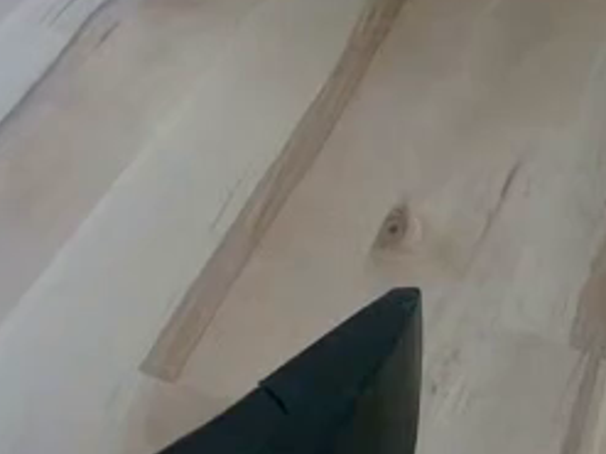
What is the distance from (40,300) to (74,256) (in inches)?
0.63

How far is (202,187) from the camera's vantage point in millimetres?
266

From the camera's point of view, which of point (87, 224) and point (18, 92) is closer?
point (87, 224)

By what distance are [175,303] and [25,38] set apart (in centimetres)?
13.7

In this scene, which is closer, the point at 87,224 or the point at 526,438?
the point at 526,438

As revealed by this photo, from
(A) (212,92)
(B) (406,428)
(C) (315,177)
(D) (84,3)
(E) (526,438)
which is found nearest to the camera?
(B) (406,428)

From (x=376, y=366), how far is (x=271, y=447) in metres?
0.018

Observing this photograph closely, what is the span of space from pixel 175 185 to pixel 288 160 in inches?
1.42

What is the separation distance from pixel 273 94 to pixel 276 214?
52 millimetres

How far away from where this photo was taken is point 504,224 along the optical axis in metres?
0.239

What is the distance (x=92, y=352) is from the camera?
0.238 metres

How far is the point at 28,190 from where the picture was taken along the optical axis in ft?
0.905

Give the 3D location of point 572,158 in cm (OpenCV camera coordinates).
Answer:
(8.8, -2.2, 24.9)

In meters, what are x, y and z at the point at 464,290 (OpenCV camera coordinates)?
(0.047, 0.019, 0.229)

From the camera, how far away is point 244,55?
11.76 inches

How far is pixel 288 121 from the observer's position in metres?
0.277

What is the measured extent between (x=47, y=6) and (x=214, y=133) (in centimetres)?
10.1

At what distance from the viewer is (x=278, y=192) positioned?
260mm

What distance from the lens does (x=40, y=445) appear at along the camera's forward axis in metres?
0.223

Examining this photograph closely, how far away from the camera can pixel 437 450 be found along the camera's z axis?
204 mm

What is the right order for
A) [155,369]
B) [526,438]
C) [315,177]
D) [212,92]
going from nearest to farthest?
[526,438], [155,369], [315,177], [212,92]

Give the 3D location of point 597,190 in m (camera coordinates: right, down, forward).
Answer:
(0.093, -0.011, 0.241)

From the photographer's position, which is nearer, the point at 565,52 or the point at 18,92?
the point at 565,52
